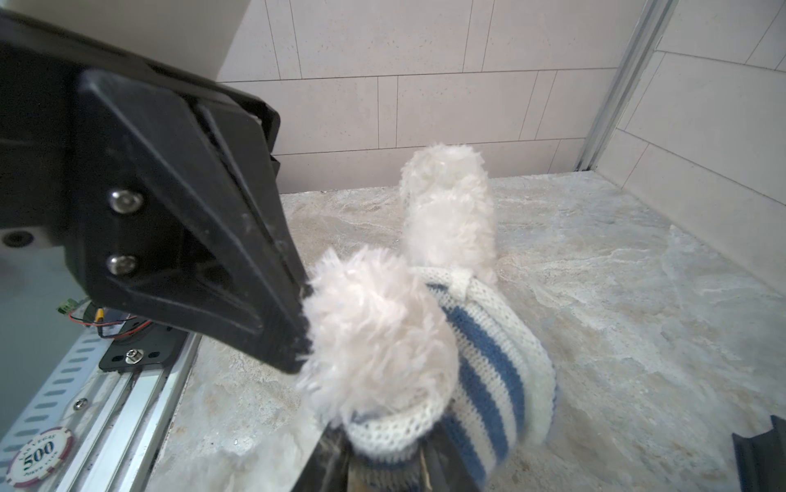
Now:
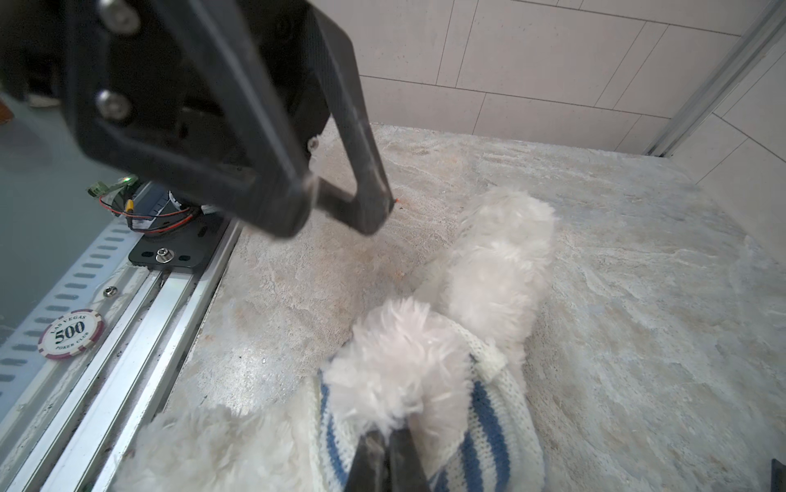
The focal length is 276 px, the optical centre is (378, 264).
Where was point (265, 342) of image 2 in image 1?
[235, 424]
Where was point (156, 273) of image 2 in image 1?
[127, 375]
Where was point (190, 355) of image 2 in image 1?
[162, 452]
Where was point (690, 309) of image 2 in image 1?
[632, 303]
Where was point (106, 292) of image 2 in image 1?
[76, 405]
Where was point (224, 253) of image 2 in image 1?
[193, 341]
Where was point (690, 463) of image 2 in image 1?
[655, 455]
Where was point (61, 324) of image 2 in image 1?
[30, 449]
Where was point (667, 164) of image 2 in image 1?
[592, 176]
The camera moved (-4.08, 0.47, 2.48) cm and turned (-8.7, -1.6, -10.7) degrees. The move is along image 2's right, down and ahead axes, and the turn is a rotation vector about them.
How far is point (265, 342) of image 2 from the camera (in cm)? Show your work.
Same point in image 1: (235, 424)
Lens distortion: small, but non-square pixels can throw off triangulation
Estimated depth ≈ 24.5 cm
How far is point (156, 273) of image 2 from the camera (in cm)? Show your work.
Same point in image 1: (127, 375)
Lens distortion: small, but non-square pixels can throw off triangulation
Estimated depth ≈ 27.2 cm
